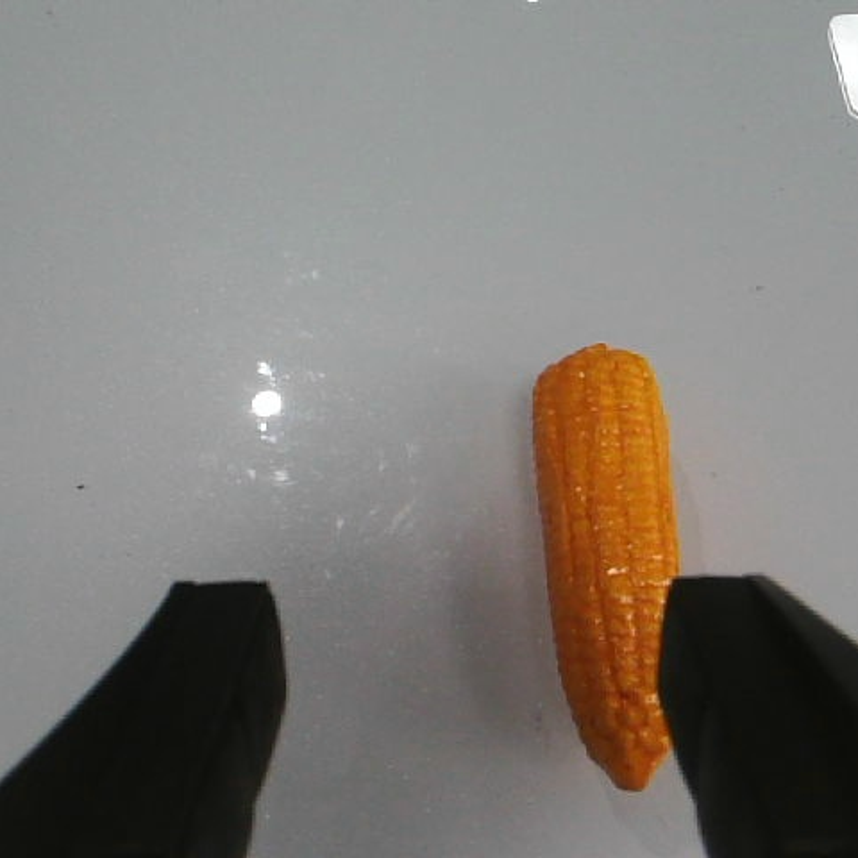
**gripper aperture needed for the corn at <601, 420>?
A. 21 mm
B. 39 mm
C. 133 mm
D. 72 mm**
B

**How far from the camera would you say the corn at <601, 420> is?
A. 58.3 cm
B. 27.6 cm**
B

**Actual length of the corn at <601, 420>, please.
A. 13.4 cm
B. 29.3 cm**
A

